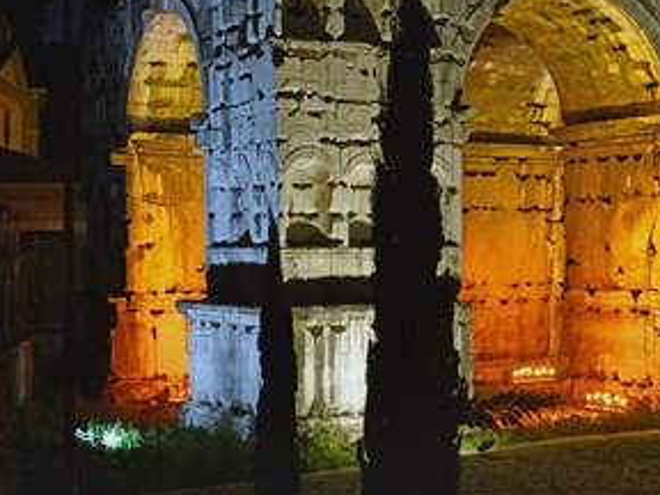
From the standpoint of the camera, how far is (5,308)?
39.2 meters

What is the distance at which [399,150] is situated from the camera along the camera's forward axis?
315 inches

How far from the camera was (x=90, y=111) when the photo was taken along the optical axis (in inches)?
853

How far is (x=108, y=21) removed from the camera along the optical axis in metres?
20.7

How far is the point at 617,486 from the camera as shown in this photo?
41.7 feet

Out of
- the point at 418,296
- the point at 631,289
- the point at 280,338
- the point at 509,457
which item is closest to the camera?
the point at 418,296

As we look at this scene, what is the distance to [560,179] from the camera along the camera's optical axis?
21870 mm

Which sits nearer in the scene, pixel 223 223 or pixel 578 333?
pixel 223 223

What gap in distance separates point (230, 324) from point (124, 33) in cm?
573

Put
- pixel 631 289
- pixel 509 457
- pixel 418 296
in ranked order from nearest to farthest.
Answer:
pixel 418 296, pixel 509 457, pixel 631 289

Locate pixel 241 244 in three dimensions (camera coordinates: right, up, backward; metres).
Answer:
(-1.01, 0.04, -16.10)

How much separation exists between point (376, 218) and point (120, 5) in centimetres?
1300

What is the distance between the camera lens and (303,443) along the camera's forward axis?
1442 centimetres

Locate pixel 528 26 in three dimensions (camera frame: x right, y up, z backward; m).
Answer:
(2.69, 3.01, -18.83)

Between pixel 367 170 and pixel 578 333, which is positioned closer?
pixel 367 170

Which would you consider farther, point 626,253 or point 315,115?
point 626,253

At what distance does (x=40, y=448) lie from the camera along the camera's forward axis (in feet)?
49.7

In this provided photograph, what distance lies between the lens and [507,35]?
21329 millimetres

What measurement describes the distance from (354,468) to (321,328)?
1.77m

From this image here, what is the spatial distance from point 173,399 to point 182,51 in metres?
4.92

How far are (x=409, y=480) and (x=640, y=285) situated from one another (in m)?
11.6

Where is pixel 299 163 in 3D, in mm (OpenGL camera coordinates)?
(-335, 913, -15275)

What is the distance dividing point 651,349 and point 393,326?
11.2 m
